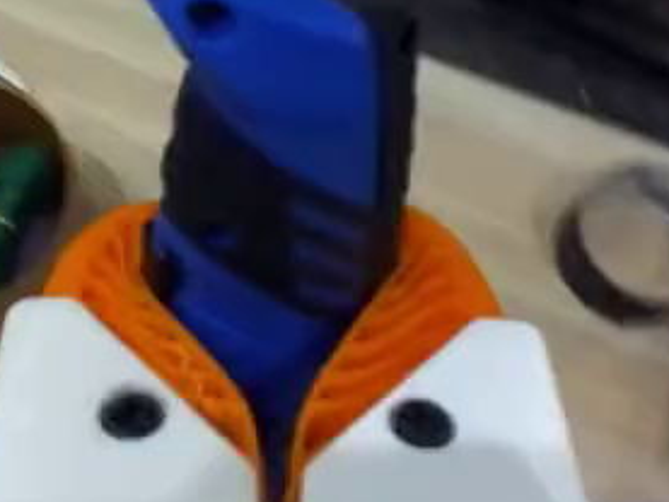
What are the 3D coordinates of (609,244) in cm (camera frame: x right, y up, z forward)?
(16.6, 0.5, 56.0)

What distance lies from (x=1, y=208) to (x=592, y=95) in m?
1.414

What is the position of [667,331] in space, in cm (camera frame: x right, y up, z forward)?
(20.0, -4.8, 56.4)

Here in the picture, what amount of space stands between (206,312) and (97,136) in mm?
442

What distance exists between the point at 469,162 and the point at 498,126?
3.4 cm

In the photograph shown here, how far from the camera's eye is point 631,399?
0.550m

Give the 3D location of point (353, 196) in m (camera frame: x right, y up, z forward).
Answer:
(0.003, 0.010, 0.166)

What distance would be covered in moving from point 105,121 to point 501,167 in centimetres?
26.7

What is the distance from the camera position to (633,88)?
5.602 ft

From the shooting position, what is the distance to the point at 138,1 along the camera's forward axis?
2.029ft

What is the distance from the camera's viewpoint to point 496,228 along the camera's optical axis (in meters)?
0.580

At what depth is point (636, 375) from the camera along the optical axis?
1.819ft

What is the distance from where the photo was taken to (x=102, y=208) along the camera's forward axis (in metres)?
0.549

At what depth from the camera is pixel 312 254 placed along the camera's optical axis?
0.168 meters

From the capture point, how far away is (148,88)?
59.6 cm

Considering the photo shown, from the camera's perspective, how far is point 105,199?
0.557 meters

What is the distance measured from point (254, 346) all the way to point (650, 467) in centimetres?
42.6
